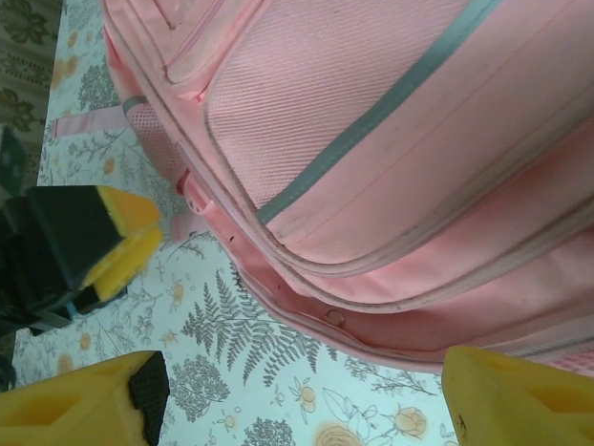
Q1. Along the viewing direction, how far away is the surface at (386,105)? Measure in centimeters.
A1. about 16.0cm

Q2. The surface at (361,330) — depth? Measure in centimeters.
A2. about 19.8cm

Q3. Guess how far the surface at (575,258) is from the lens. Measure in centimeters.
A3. about 13.7cm

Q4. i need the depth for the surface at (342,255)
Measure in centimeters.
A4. about 17.3cm

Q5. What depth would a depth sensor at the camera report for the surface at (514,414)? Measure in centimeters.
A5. about 6.4cm

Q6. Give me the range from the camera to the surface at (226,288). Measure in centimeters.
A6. about 31.4cm

